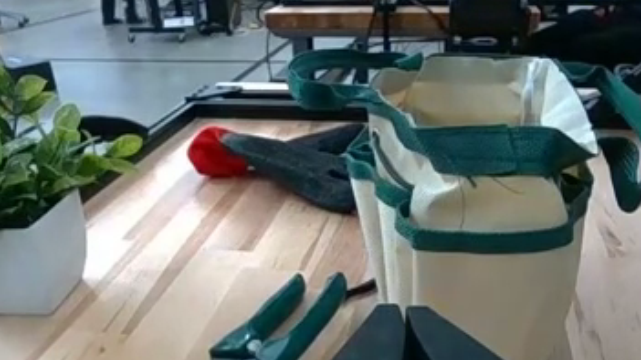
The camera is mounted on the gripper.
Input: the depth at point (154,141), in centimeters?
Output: 69.4cm, roughly.
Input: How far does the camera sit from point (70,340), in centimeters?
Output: I'd estimate 36.7cm.
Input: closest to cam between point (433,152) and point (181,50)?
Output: Point (433,152), by the look of it.
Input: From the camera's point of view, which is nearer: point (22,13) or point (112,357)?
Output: Looks like point (112,357).
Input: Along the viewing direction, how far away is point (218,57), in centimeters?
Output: About 373.8cm.
